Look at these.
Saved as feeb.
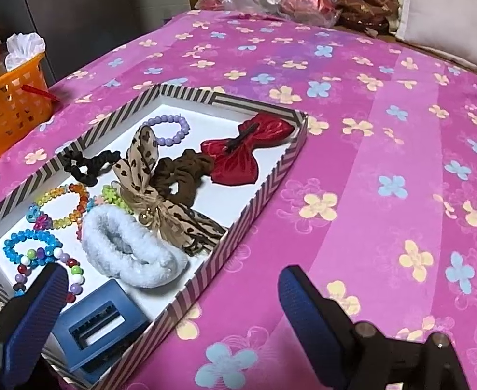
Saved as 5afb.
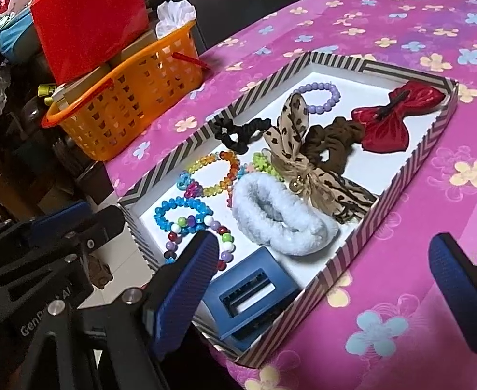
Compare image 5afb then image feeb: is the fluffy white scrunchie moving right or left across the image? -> left
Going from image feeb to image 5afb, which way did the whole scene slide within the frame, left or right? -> right
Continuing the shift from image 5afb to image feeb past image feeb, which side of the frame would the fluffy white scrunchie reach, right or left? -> left
